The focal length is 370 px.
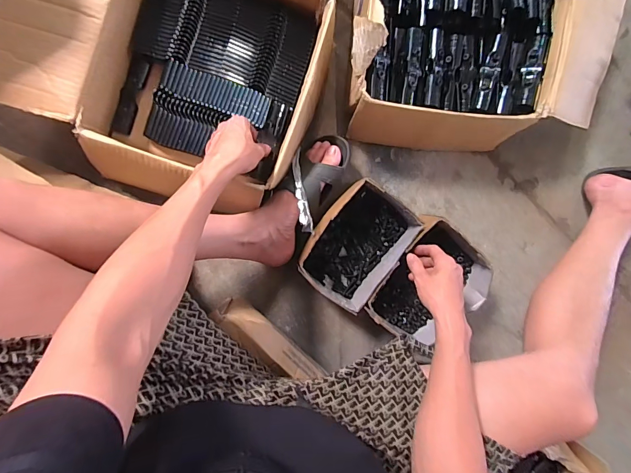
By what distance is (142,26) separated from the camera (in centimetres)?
58.5

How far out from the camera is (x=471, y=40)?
0.607 m

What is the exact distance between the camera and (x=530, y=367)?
533 millimetres

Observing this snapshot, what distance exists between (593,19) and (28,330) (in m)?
0.887

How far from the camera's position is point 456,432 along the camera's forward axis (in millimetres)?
439

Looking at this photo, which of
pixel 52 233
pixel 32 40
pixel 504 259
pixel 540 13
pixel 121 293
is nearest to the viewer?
pixel 121 293

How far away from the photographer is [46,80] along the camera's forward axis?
50.7 cm

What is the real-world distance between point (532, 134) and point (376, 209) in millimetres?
356

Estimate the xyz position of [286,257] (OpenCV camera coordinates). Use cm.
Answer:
(-4.8, 3.5, 64.4)

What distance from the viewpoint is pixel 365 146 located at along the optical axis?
27.35 inches

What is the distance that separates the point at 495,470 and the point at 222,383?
0.375 meters

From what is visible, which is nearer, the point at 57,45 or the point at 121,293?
the point at 121,293

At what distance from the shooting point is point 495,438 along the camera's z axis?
493 millimetres

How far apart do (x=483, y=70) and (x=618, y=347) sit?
2.254 ft

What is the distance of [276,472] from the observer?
35.5 centimetres

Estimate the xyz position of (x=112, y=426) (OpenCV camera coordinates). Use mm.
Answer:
(-134, 126, 261)

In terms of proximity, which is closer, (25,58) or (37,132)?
(25,58)

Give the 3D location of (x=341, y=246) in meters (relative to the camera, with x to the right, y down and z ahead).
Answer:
(0.051, 0.017, 0.705)

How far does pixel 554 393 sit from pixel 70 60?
79.7 cm

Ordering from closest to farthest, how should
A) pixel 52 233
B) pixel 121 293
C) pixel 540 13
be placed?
pixel 121 293 < pixel 52 233 < pixel 540 13

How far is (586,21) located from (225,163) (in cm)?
62.9

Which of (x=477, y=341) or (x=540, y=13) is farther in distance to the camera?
(x=477, y=341)

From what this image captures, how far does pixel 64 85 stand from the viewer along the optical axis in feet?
1.670
